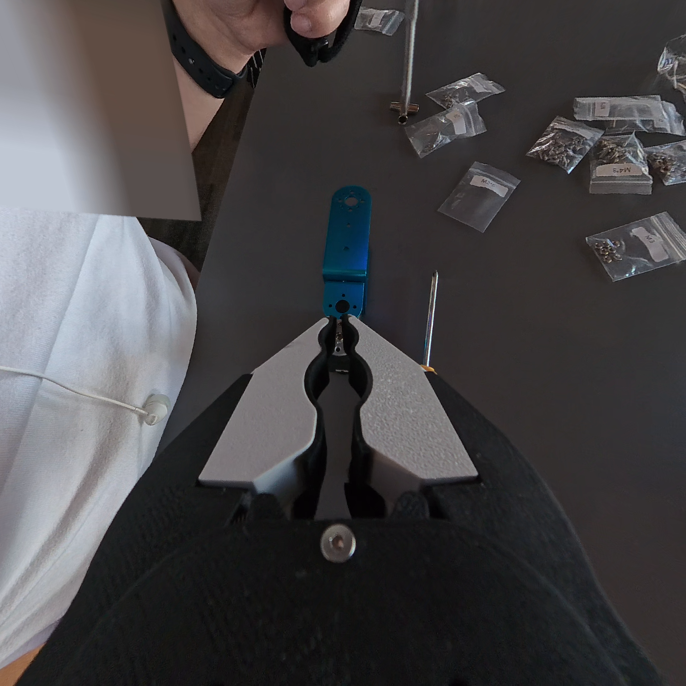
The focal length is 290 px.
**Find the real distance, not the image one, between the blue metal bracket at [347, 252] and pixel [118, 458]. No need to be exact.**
Roughly 17 cm.

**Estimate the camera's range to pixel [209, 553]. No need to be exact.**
Roughly 5 cm.

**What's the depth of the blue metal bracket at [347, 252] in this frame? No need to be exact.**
Roughly 17 cm.

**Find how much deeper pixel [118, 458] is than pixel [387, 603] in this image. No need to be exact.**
Roughly 12 cm.

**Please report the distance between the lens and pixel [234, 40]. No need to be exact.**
Roughly 20 cm.

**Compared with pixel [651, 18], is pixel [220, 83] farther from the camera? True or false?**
False.

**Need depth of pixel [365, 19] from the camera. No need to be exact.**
Roughly 32 cm.

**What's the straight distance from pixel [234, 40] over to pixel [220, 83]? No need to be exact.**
Roughly 3 cm.

